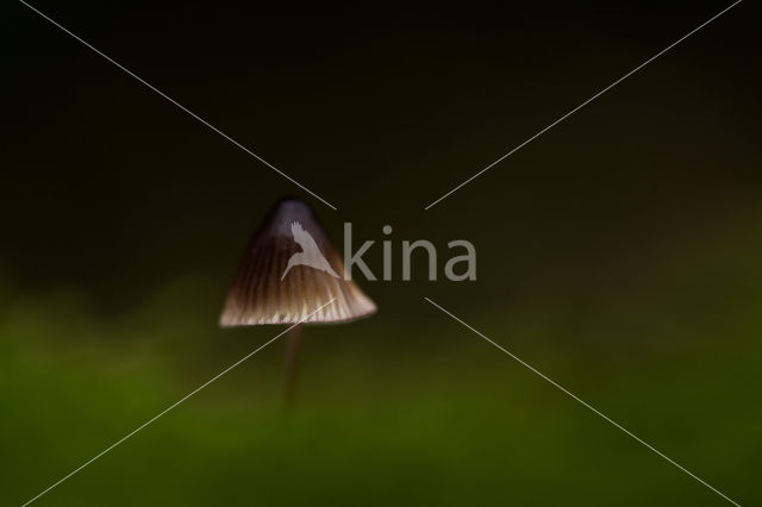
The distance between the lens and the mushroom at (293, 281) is 7 cm.
